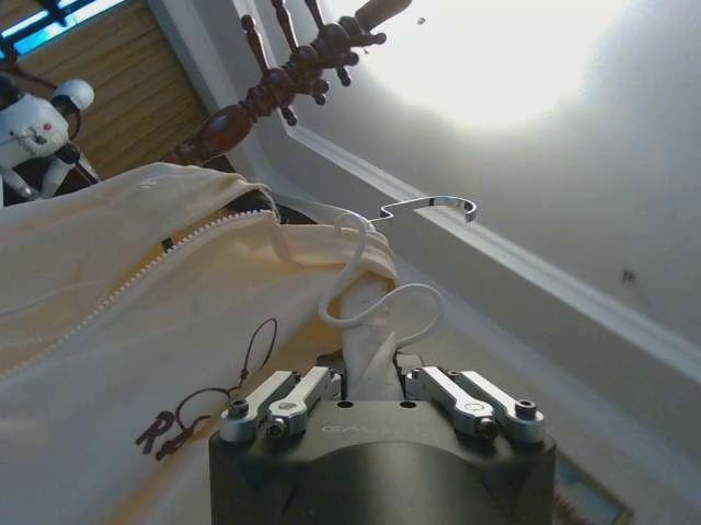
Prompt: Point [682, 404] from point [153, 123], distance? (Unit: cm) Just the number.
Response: 540

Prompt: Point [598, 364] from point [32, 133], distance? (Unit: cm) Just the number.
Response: 362

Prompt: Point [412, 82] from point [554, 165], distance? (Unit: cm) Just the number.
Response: 97

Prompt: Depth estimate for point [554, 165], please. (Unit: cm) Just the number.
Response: 218

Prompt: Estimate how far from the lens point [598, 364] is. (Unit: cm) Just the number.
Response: 288

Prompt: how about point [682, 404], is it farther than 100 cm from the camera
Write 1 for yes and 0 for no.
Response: 1

